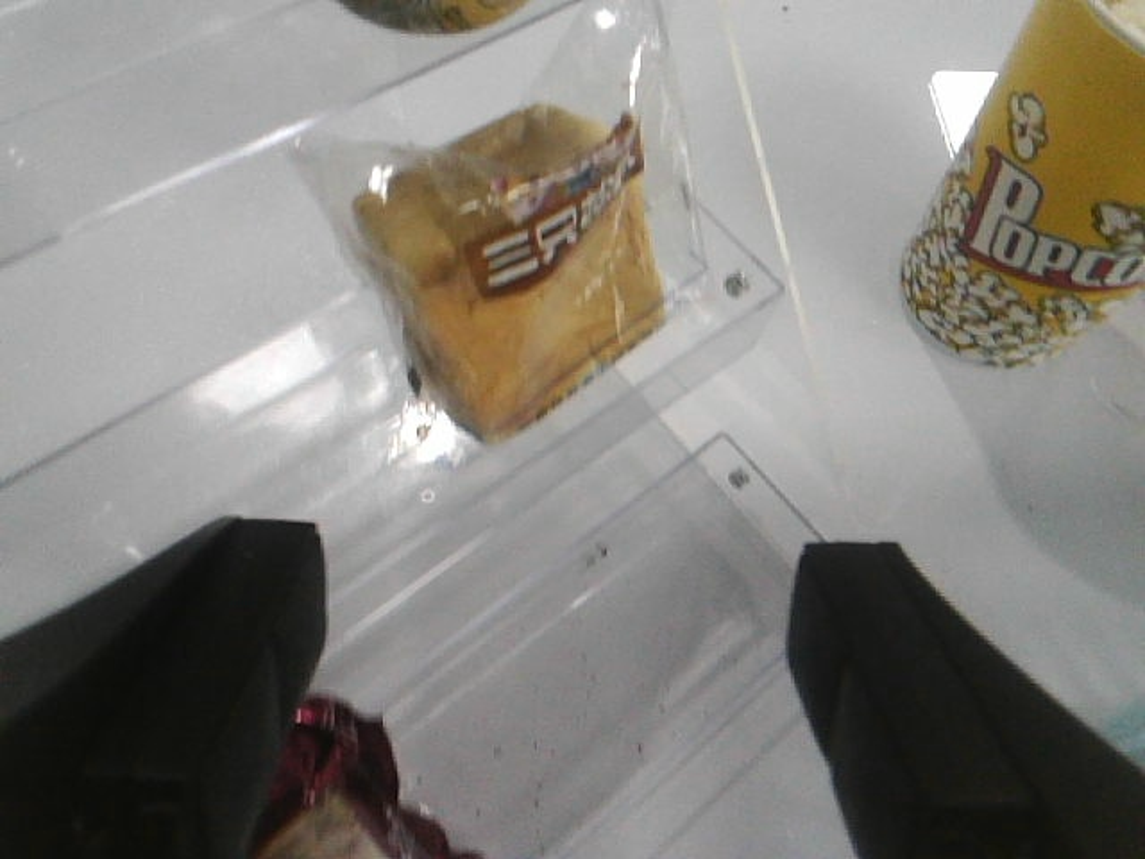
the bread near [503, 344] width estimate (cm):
7.5
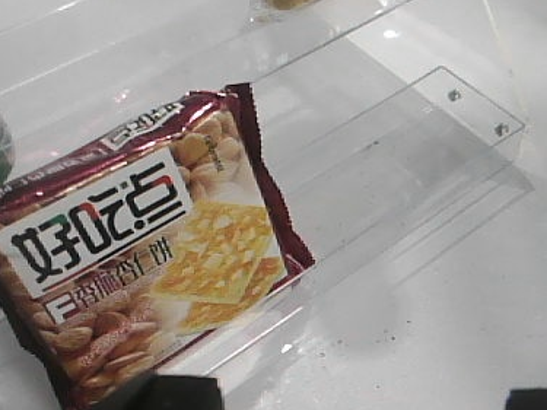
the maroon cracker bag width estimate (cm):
13.5
